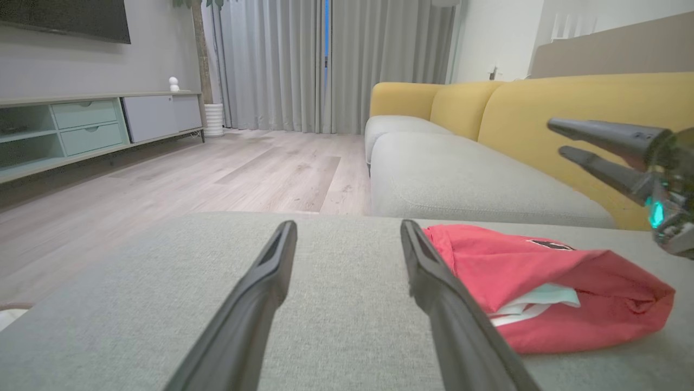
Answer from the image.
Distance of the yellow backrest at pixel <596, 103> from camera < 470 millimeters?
no
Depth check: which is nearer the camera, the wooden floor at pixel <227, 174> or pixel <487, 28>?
wooden floor at pixel <227, 174>
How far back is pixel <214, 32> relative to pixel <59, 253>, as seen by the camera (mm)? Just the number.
2292
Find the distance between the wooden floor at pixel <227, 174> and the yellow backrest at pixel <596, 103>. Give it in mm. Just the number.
1866
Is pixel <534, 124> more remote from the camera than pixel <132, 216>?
no
